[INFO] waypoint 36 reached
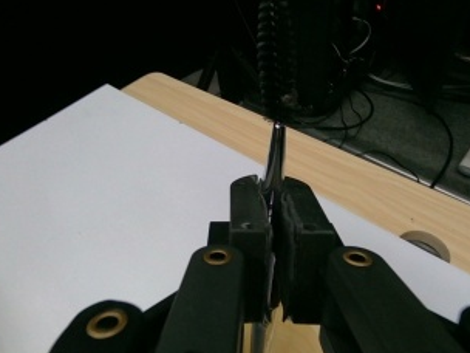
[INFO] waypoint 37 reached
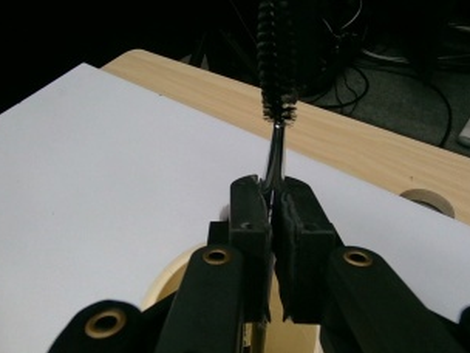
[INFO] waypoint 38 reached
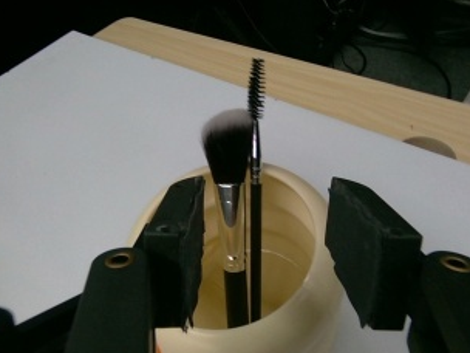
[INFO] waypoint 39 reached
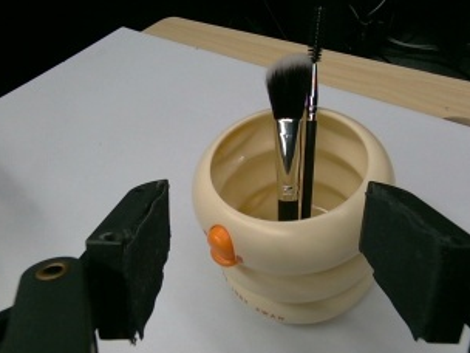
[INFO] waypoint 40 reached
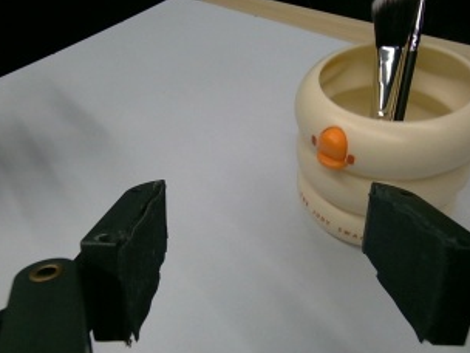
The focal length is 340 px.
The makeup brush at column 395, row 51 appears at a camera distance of 19cm.
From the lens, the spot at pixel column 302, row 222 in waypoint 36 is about 8cm away.
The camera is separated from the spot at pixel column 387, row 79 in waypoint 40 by 19cm.
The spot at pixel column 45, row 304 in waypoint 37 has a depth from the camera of 28cm.
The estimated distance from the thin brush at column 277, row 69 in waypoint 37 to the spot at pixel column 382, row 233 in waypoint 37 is 23cm.
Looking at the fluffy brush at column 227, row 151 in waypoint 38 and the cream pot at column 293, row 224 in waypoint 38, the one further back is the cream pot.
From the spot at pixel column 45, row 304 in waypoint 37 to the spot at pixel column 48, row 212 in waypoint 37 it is 11cm.
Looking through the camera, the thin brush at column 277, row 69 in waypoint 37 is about 9cm away.
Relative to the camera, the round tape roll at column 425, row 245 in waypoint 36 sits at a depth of 34cm.
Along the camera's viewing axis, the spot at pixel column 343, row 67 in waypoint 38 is 147cm out.
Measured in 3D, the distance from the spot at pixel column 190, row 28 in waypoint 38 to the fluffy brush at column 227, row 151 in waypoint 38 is 137cm.
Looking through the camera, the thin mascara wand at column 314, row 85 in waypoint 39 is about 18cm away.
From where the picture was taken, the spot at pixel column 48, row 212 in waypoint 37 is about 35cm away.
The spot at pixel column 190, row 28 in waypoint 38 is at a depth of 138cm.
